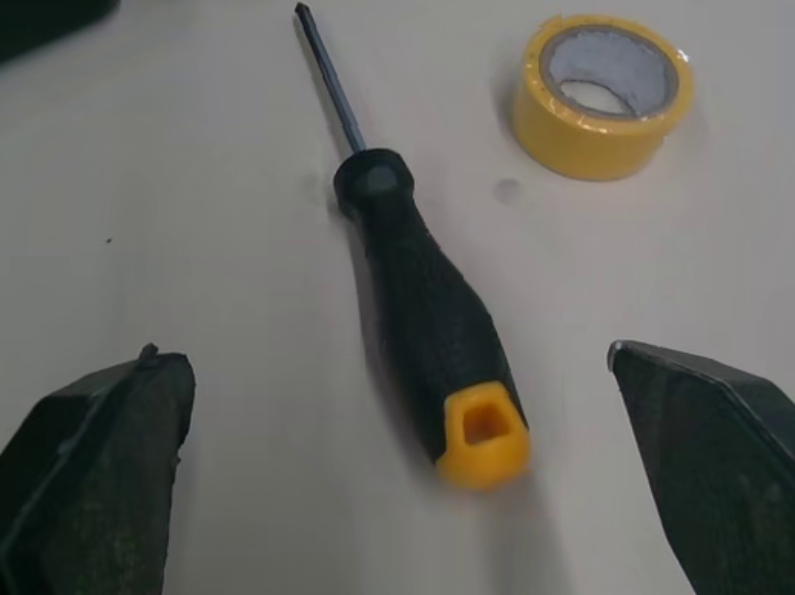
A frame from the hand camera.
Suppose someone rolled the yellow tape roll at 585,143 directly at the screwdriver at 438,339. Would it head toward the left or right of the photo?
Left.

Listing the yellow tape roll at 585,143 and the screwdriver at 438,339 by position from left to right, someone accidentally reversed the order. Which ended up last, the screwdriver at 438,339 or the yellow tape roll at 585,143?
The screwdriver.

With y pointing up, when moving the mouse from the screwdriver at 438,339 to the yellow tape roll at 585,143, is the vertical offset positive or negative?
Positive.

